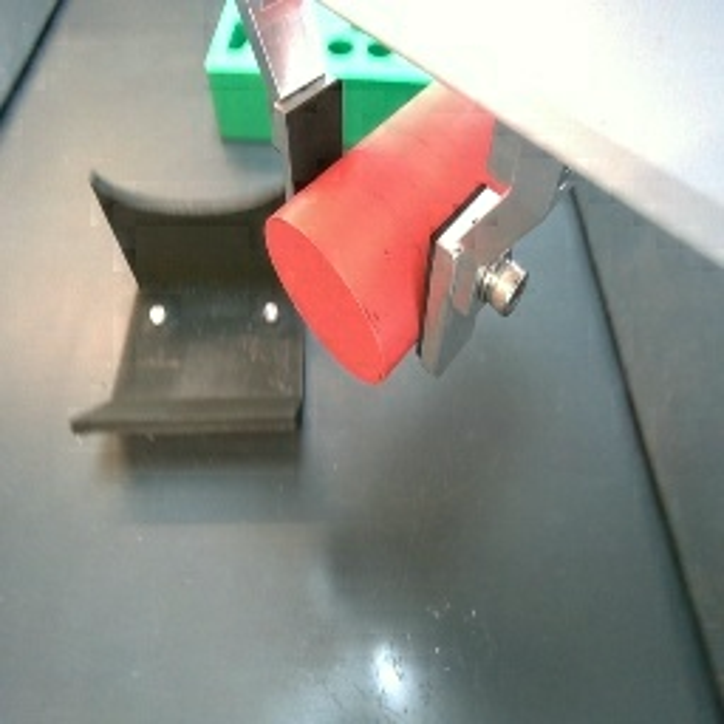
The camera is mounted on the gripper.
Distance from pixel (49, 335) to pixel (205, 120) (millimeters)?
About 192 mm.

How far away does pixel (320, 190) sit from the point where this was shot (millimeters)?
122 mm from the camera.

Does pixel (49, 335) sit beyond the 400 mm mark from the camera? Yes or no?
no

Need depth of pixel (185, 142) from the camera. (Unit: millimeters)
382 mm, roughly.

